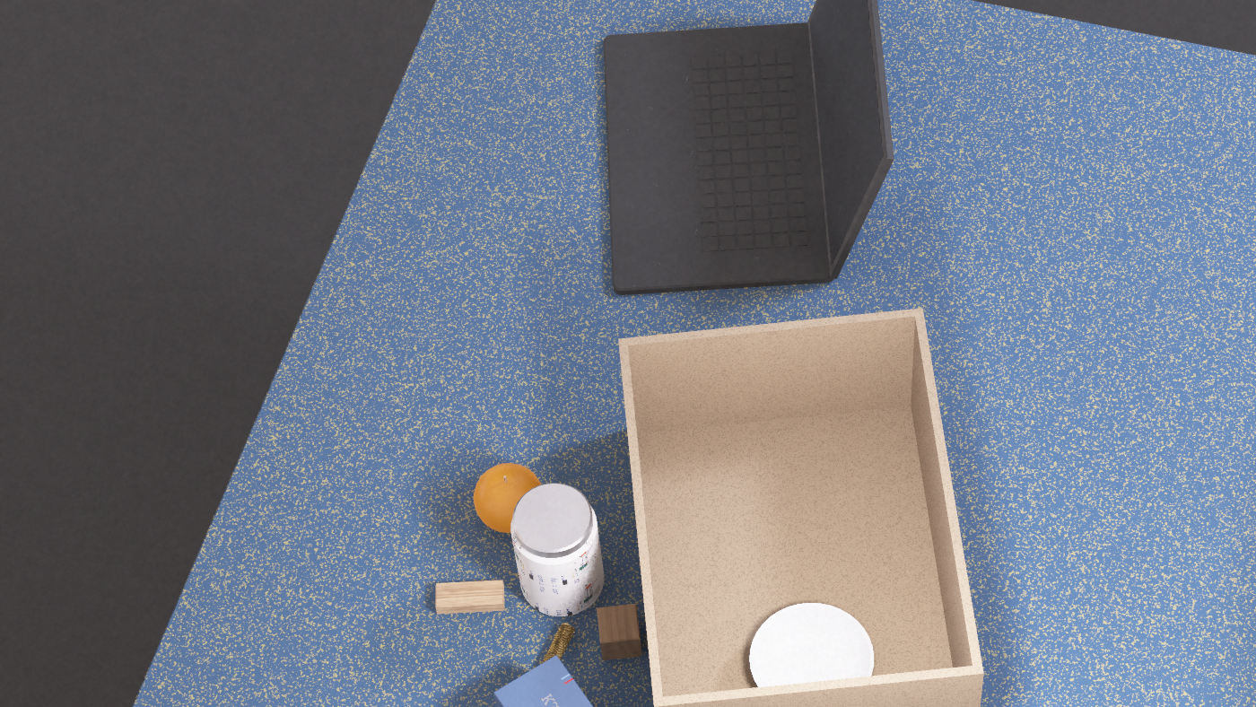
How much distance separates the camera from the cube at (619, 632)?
Around 2.81 m.
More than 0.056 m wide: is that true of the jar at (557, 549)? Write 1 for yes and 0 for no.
1
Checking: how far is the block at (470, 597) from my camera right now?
Maybe 2.86 m.
